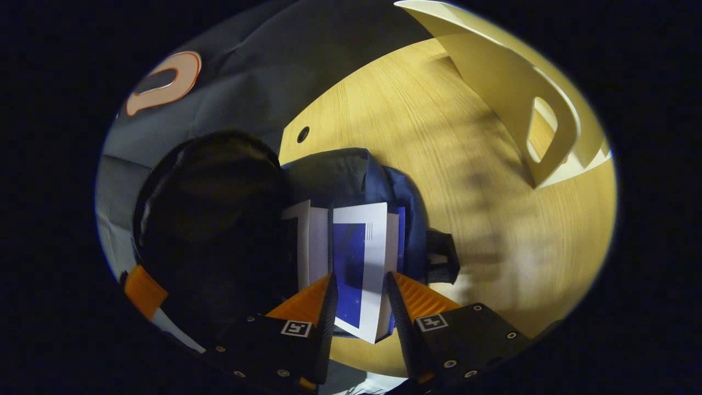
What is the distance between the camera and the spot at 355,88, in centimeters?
~33.1 cm
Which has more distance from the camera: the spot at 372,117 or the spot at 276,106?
the spot at 276,106
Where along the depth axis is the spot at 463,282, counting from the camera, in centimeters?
~15.1 cm
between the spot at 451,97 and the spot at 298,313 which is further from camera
the spot at 451,97
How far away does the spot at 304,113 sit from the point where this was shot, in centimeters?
~46.8 cm
